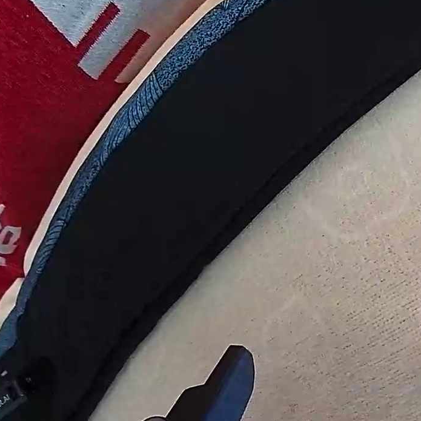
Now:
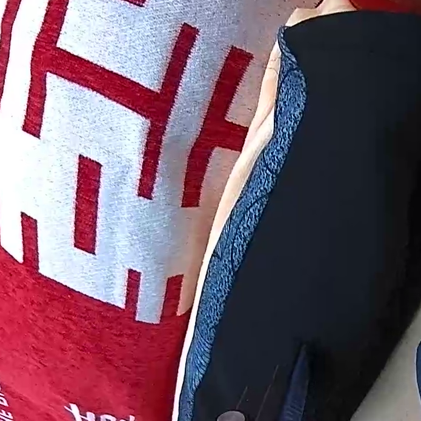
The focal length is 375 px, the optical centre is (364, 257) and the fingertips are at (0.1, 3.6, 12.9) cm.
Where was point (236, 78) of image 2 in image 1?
out of view
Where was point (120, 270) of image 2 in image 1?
[101, 1]
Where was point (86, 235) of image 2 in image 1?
out of view
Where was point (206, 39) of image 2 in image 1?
out of view
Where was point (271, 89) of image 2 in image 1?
out of view
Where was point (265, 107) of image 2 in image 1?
out of view
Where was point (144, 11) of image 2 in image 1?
out of view
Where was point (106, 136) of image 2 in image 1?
out of view
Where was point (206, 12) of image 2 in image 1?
out of view
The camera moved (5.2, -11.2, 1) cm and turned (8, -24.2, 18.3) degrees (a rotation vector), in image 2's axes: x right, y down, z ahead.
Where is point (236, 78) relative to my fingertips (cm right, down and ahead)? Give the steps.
In image 1: out of view, so can't triangulate
Depth: about 21.6 cm
Right of the camera: about -8.4 cm
Down from the camera: about -11.8 cm
Offset = (right, down, depth) - fingertips = (-8.4, -11.8, 21.6) - (0.1, 3.6, 12.9) = (-8.5, -15.4, 8.7) cm
Between the fingers? no
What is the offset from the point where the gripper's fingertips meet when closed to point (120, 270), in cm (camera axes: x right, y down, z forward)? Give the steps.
In image 1: (101, 1)
Lens distortion: too large to triangulate
Depth: about 25.9 cm
Right of the camera: about -19.9 cm
Down from the camera: about 1.1 cm
Offset = (right, down, depth) - fingertips = (-19.9, 1.1, 25.9) - (0.1, 3.6, 12.9) = (-20.0, -2.5, 13.0) cm
Between the fingers? no
